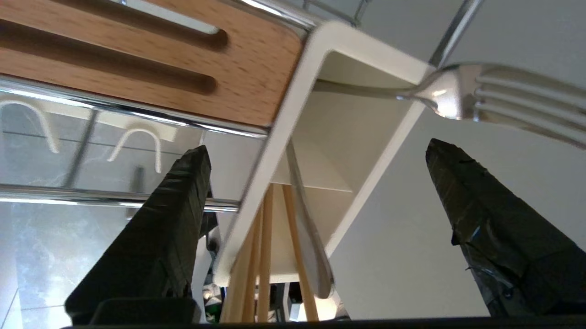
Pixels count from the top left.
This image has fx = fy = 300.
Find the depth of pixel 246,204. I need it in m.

0.163m.

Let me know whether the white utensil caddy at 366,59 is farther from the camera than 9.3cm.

Yes.

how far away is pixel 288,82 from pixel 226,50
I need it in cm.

2.8cm.

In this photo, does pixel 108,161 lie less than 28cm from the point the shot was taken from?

No.

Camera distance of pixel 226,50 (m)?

0.114m.

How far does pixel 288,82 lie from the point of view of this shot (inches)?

5.0in.

